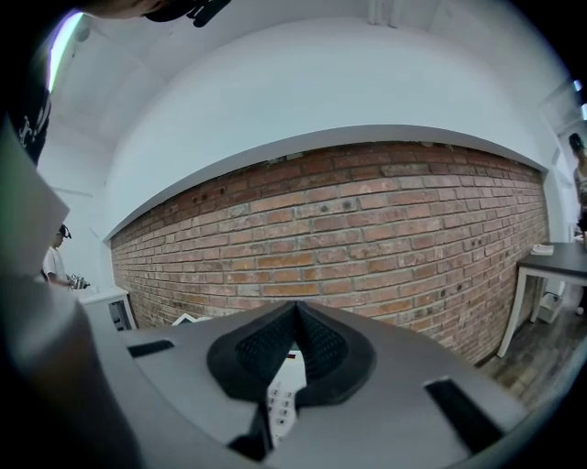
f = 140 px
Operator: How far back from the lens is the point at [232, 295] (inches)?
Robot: approximately 22.8 in
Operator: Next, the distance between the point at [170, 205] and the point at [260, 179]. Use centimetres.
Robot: approximately 66.5 cm
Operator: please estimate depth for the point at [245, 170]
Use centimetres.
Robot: approximately 58.7 cm
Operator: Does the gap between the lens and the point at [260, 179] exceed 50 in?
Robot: no
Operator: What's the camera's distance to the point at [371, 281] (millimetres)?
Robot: approximately 463 mm
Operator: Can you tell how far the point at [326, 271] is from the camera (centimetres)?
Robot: approximately 49.9 cm
